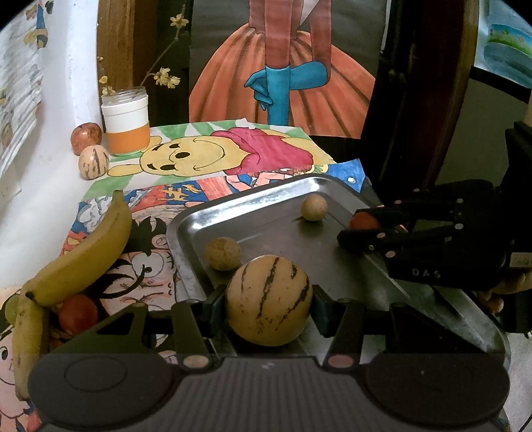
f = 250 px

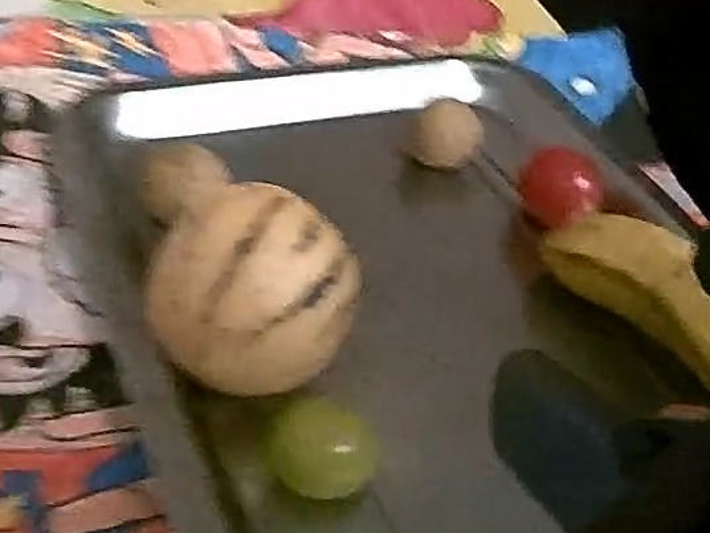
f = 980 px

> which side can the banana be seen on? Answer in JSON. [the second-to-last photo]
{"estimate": "left"}
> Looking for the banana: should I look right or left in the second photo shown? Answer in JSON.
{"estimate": "right"}
